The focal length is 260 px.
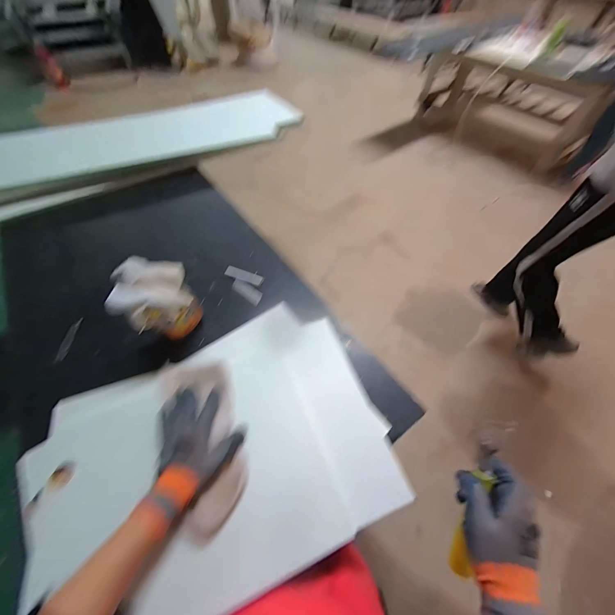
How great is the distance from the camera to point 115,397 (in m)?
0.52

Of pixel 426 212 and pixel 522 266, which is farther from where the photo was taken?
pixel 426 212

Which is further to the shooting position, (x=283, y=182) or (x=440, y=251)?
(x=283, y=182)

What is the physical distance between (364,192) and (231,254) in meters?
1.43

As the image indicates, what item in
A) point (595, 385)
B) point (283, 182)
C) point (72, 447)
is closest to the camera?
point (72, 447)

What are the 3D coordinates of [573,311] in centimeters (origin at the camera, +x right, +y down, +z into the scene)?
(125.9, 2.0, 125.1)

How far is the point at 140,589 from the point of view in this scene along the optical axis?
344 mm

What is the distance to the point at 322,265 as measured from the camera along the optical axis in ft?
5.86

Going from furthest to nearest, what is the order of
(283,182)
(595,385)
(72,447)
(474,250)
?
(283,182)
(474,250)
(595,385)
(72,447)

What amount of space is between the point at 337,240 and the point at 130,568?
1723 millimetres

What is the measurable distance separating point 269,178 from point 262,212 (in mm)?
571

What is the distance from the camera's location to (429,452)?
1.28 metres

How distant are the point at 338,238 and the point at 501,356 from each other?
1.19 metres

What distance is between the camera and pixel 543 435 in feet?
4.16

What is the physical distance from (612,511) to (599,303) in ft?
2.99

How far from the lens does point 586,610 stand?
3.019 feet

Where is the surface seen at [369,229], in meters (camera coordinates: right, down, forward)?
(0.426, -0.533, 1.814)

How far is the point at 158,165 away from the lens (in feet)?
4.00

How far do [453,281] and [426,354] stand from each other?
2.087 ft

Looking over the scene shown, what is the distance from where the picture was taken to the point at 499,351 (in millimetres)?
1494

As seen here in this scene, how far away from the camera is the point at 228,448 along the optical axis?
0.42m

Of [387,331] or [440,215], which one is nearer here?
[387,331]

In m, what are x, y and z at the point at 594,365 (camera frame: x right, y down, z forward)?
(1.331, 0.267, 1.226)
